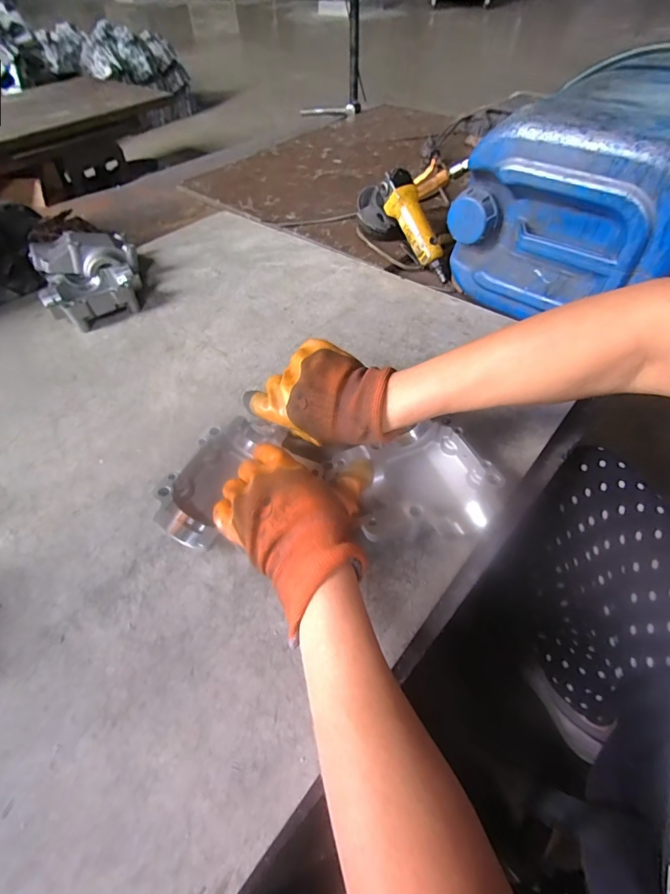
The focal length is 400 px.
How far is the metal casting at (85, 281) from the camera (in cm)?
64.1
